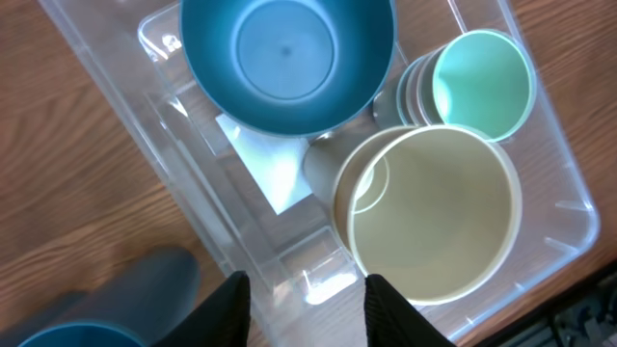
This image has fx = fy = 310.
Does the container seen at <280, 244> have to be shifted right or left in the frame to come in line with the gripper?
right
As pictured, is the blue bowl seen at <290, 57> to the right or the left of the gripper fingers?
left
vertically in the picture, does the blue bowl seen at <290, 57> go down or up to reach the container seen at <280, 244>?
down
